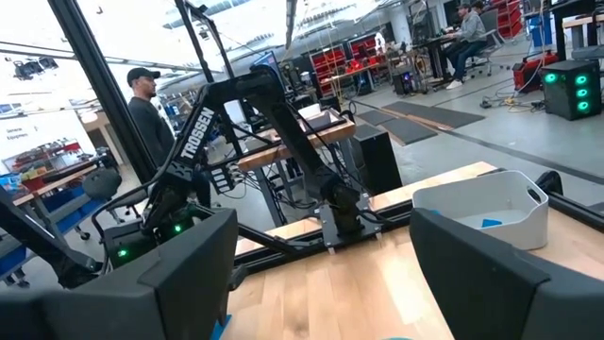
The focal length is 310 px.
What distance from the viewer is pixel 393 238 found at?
62.6 centimetres

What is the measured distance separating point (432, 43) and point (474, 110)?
70.83 inches

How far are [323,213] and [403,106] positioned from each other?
15.699 ft

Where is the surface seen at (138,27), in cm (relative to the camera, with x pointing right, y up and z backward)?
(-211.0, 180.5, -391.1)

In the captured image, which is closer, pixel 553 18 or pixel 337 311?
pixel 337 311

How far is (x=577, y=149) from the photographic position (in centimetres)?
224.1

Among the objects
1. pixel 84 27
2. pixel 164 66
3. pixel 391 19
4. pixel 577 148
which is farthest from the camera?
pixel 391 19

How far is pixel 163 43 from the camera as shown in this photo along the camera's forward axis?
13.536 ft

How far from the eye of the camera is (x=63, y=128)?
4.07 metres

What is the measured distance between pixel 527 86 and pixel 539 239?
416.6 cm

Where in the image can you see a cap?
[140,73]

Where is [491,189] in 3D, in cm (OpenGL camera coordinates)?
(35.7, -4.2, -56.3)

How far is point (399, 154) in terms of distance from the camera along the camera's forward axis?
10.789 ft

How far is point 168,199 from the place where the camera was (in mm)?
501

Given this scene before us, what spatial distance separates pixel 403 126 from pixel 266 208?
227.8 cm

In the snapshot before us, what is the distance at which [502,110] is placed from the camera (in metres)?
3.55

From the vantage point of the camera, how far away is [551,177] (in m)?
0.57

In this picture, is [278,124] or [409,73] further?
[409,73]
